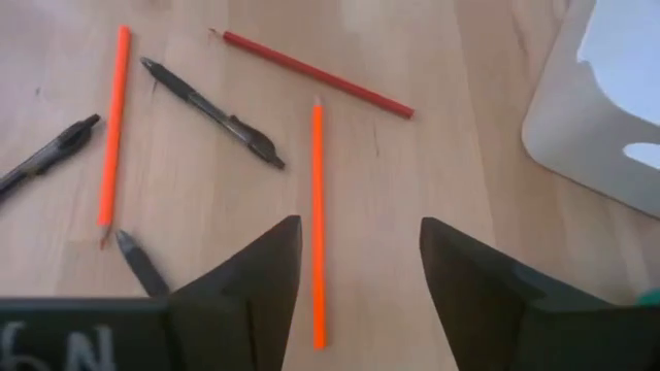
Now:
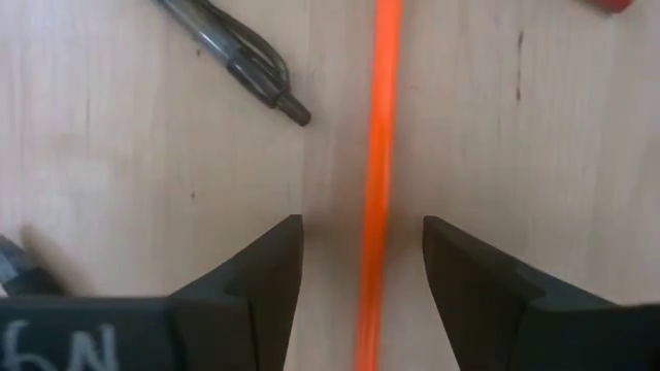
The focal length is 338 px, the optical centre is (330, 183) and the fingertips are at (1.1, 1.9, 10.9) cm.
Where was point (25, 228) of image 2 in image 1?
[135, 228]
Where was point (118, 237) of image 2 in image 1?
[184, 233]
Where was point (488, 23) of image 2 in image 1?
[360, 123]
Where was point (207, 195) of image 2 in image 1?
[234, 211]
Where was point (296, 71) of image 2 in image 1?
[278, 146]
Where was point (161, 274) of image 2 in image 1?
[206, 255]
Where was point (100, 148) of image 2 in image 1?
[179, 187]
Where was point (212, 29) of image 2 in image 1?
[241, 131]
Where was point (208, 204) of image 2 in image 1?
[234, 215]
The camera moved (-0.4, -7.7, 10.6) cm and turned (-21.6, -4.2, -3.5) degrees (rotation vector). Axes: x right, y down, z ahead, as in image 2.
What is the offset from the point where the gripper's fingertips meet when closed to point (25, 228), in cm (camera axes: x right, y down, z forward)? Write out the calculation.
Match in image 1: (135, 228)
Lens distortion: small
With the camera's turn undone = (135, 228) rotated by (21.6, 4.2, 3.5) degrees = (164, 88)
Shift in y = 88 − 228 = -140 px
Pixels from centre = 88 − 183 = -95 px
Depth = (focal length × move down − pixels from centre × move ahead) ÷ shift = (338 × (-7.7) − (-95) × 10.6) ÷ (-140) = (-2602.6 − (-1007)) ÷ (-140) = -1595.6 ÷ (-140) = 11.4 cm
Right of the camera = (x − centre x) × depth ÷ focal length = (25 − 330) × 11.4 ÷ 338 = -10.3 cm
Down from the camera = (y − centre y) × depth ÷ focal length = (228 − 183) × 11.4 ÷ 338 = 1.5 cm
From the fingertips = (right, down, depth) − fingertips = (-10.3, 1.5, 11.4) − (1.1, 1.9, 10.9) = (-11.4, -0.4, 0.5) cm
Is that point where the fingertips would close? no
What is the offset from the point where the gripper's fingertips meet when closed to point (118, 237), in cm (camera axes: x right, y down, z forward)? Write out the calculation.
Match in image 1: (184, 233)
Lens distortion: small
With the camera's turn undone = (184, 233) rotated by (21.6, 4.2, 3.5) degrees = (211, 96)
Shift in y = 96 − 237 = -141 px
Pixels from centre = 96 − 183 = -87 px
Depth = (focal length × move down − pixels from centre × move ahead) ÷ shift = (338 × (-7.7) − (-87) × 10.6) ÷ (-141) = (-2602.6 − (-922.2)) ÷ (-141) = -1680.4 ÷ (-141) = 11.9 cm
Right of the camera = (x − centre x) × depth ÷ focal length = (118 − 330) × 11.9 ÷ 338 = -7.5 cm
Down from the camera = (y − centre y) × depth ÷ focal length = (237 − 183) × 11.9 ÷ 338 = 1.9 cm
From the fingertips = (right, down, depth) − fingertips = (-7.5, 1.9, 11.9) − (1.1, 1.9, 10.9) = (-8.6, 0.0, 1.0) cm
Is that point where the fingertips would close? no
